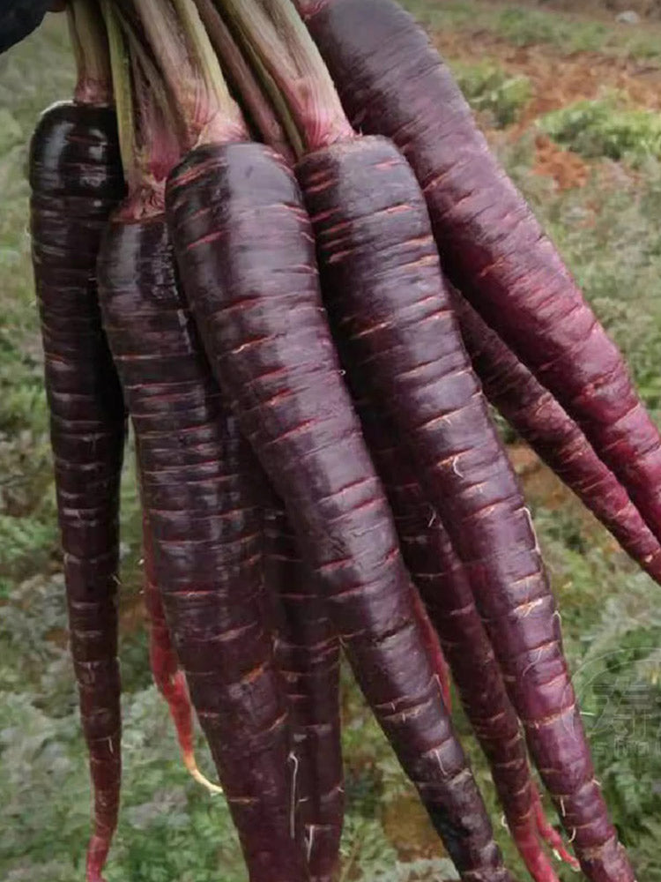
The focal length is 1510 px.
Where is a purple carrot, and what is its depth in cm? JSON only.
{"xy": [196, 506], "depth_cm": 47.5}
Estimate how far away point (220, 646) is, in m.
0.479
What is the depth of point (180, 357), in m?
0.465
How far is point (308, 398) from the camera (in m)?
0.448
